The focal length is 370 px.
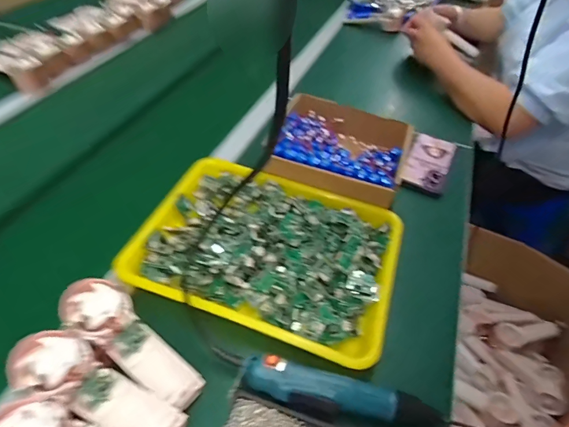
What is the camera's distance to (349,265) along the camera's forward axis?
0.474 metres

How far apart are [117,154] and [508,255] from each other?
41.79 inches

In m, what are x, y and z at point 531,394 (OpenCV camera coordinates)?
(0.586, 0.428, 0.881)

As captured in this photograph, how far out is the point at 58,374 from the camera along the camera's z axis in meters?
0.356

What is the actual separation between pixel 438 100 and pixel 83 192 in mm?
908

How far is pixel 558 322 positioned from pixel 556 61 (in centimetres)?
64.3

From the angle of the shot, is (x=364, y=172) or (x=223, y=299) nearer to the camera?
(x=223, y=299)

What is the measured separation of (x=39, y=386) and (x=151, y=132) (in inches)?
29.46

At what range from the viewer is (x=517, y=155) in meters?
0.879

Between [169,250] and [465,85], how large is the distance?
0.683 meters

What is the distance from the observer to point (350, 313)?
0.454 m

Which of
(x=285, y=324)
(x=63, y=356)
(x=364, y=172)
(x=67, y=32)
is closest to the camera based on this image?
(x=63, y=356)

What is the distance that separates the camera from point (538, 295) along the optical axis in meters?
0.977

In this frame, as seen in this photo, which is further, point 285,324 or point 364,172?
point 364,172

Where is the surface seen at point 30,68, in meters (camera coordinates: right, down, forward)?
(-0.510, -0.291, 0.739)

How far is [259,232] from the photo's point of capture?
510 mm

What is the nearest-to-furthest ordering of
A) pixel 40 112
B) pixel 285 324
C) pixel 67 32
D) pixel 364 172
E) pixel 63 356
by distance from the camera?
pixel 63 356
pixel 285 324
pixel 364 172
pixel 67 32
pixel 40 112

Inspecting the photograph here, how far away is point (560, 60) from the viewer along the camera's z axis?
29.96 inches

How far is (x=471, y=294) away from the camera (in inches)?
42.00

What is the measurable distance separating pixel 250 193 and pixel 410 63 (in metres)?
0.591

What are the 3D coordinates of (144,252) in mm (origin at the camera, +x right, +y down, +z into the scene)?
(-181, 51, 479)

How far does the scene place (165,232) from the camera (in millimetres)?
509
